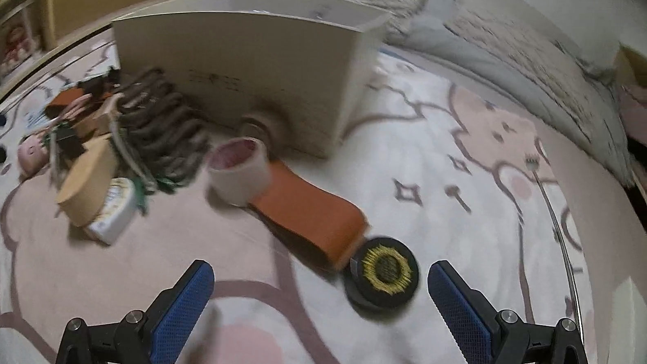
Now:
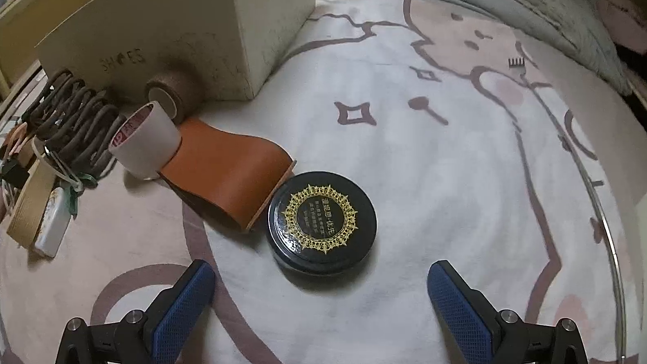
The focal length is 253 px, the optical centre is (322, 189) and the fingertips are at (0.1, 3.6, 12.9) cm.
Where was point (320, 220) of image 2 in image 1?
[387, 271]
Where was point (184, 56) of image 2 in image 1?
[281, 103]
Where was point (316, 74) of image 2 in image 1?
[379, 149]
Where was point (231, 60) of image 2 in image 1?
[323, 123]
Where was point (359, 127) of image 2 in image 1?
[410, 205]
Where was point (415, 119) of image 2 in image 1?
[449, 204]
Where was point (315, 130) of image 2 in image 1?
[379, 200]
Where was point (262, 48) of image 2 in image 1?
[345, 116]
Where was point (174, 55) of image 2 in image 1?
[271, 98]
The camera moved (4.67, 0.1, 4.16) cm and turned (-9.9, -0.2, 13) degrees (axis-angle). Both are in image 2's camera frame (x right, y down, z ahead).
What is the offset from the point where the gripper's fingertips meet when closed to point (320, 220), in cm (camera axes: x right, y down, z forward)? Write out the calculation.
In image 1: (387, 271)
Lens distortion: too large to triangulate
Depth by eye ≈ 10.4 cm
Right of the camera = (x - centre x) * depth / focal length = (320 - 322) * 10.4 / 253 = -0.1 cm
Down from the camera = (y - centre y) * depth / focal length = (220 - 189) * 10.4 / 253 = 1.3 cm
Offset = (right, down, depth) - fingertips = (-0.1, 1.3, 10.4) - (0.1, 3.6, 12.9) = (-0.2, -2.3, -2.5) cm
If I closed now, would that point be between the fingertips? no
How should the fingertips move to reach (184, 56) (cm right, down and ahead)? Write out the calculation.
In image 1: (281, 103)
Lens distortion: too large to triangulate
Depth by eye ≈ 13.9 cm
Right of the camera ≈ -9.6 cm
Down from the camera ≈ -9.3 cm
Offset = (right, down, depth) - fingertips = (-9.6, -9.3, 13.9) - (0.1, 3.6, 12.9) = (-9.7, -12.9, 1.0) cm
If I closed now, would that point be between the fingertips? no
